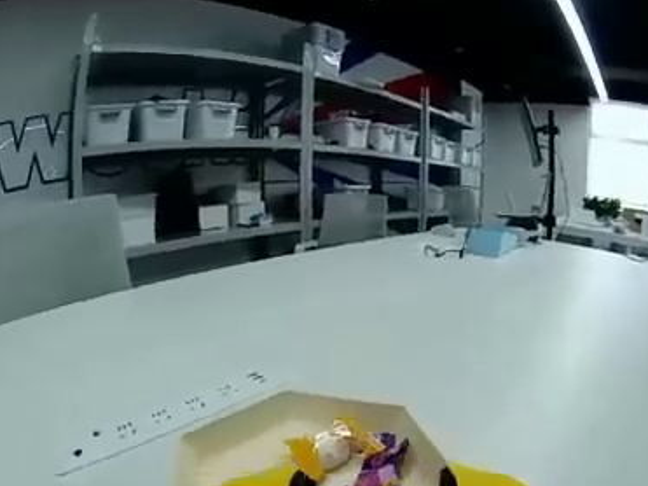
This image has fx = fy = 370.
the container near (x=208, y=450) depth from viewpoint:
25.6 centimeters
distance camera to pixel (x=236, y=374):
41.7 centimeters
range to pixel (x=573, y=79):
398.4 centimeters
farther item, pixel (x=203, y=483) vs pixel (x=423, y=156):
Pixel (x=423, y=156)
